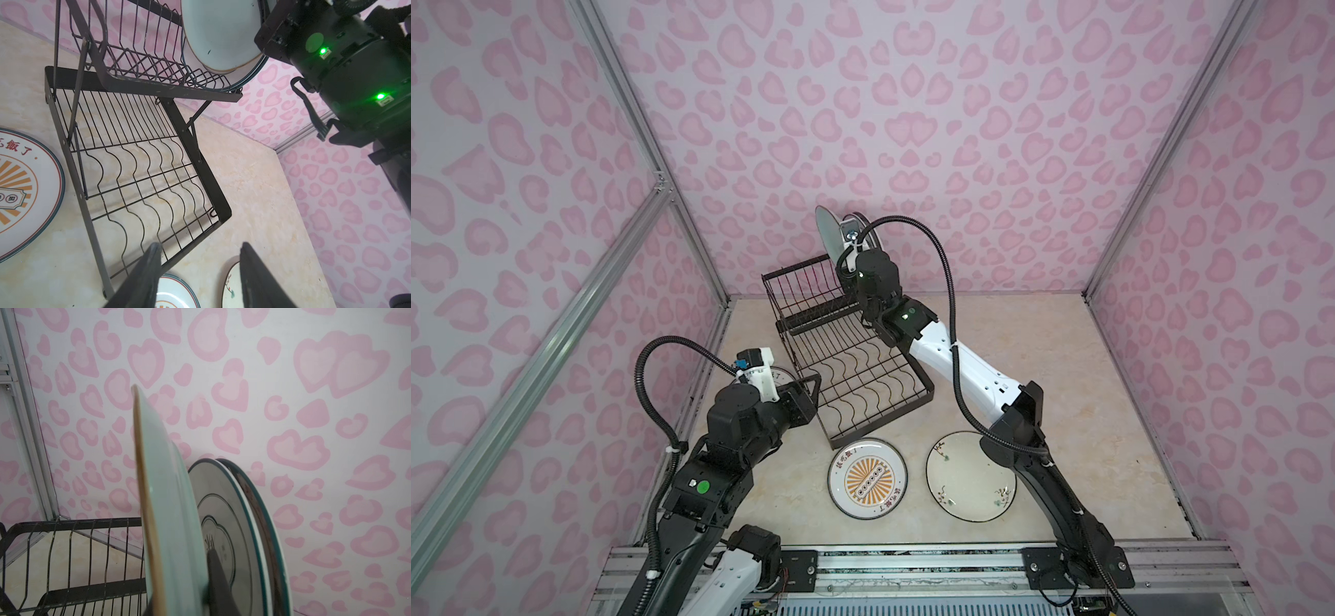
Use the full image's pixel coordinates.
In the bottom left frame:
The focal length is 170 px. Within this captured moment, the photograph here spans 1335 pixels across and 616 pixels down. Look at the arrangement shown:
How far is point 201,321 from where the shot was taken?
0.28 meters

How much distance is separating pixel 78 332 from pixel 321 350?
42.0cm

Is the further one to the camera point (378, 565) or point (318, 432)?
point (378, 565)

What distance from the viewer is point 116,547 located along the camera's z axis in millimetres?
475

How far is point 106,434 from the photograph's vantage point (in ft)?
1.25

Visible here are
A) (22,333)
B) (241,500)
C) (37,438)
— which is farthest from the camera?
(37,438)

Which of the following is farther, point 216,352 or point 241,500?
point 216,352

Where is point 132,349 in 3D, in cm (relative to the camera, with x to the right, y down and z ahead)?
(-13.6, -19.3, 30.6)

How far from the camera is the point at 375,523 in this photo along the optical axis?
1.141 feet

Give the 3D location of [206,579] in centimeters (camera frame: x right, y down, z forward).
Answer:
(0.0, 4.6, 7.2)

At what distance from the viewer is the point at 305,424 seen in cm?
30.8

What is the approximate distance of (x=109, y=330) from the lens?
299mm

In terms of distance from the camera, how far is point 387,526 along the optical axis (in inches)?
13.63

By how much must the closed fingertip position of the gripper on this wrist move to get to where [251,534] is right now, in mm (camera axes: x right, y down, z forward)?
(37, -8, 19)

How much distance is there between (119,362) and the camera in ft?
1.04

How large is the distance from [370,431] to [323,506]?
142 millimetres

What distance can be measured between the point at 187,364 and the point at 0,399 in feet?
1.38

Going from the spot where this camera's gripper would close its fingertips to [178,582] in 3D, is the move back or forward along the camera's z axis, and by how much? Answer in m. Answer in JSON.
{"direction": "back", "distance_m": 0.036}

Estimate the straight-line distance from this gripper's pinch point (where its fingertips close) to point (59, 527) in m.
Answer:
0.24

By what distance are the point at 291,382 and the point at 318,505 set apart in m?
0.22

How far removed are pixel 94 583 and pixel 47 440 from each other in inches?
14.16

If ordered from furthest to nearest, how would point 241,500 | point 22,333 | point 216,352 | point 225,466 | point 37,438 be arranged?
point 37,438, point 22,333, point 216,352, point 225,466, point 241,500

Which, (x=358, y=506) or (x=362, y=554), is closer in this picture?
(x=358, y=506)

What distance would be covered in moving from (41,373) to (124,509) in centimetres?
35.1

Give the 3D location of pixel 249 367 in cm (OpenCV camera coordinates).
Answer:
(7.1, -14.4, 29.1)

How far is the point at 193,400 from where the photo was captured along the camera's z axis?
0.32 meters

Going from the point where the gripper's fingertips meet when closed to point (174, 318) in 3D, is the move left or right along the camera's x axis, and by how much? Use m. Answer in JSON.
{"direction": "left", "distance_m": 0.043}
